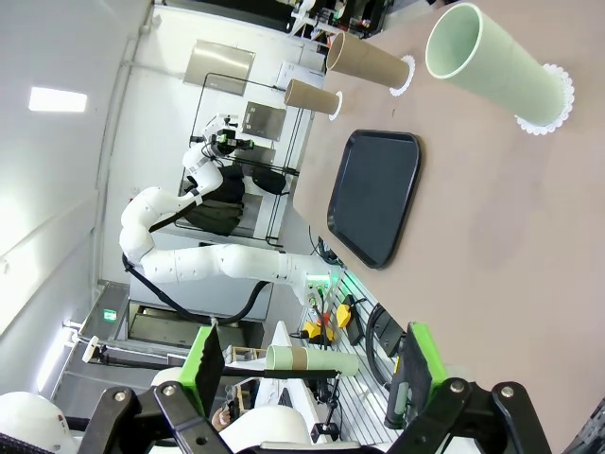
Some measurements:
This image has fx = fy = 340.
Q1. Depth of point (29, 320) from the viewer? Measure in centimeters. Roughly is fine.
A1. about 222 centimeters

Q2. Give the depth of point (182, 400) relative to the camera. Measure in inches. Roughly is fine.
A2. about 4 inches

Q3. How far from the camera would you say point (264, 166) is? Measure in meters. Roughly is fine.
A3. about 4.26 meters

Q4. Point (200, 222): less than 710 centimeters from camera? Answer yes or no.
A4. yes

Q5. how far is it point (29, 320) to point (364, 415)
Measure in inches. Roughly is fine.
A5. about 114 inches

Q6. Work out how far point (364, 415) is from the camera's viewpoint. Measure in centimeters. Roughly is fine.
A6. about 83 centimeters

